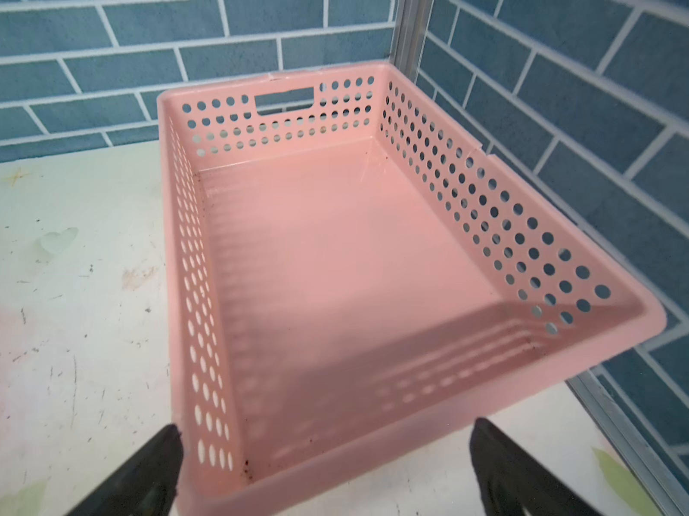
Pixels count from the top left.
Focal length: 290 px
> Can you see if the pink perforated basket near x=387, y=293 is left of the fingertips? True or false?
False
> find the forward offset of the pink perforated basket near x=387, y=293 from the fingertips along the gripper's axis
That'd be 0.160 metres.
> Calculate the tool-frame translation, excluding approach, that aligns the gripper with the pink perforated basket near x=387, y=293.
It's 0.061 metres to the right and 0.046 metres down.
